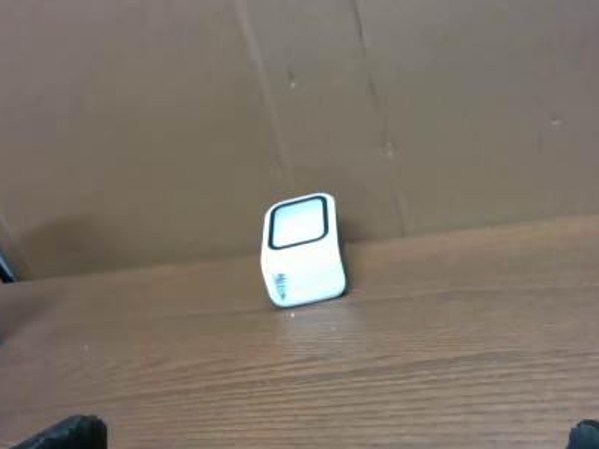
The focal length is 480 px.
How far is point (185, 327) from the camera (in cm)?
57.6
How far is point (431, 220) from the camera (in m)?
0.64
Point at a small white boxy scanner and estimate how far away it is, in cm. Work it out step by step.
Location: (303, 262)
Opposite edges: (262, 257), (341, 243)
Apparent size = √((341 − 262)² + (257 − 243)²) = 80 px
Real size ≈ 9.0 cm
Distance = focal length × real size / apparent size = 480 × 9.0 / 80 = 54.0 cm
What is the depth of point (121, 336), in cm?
59.9
